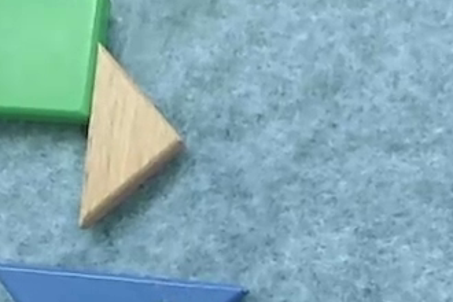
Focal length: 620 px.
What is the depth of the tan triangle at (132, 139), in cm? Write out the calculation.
Physical size ≈ 2.4 cm
Endpoints: (88, 135), (181, 145)
Size in the image = √((181 − 88)² + (145 − 135)²) = 94 px
Distance = focal length × physical size / size in the image = 620 × 2.4 / 94 = 15.8 cm
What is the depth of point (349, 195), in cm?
15.9
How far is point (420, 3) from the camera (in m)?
0.162
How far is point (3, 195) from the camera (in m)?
0.171
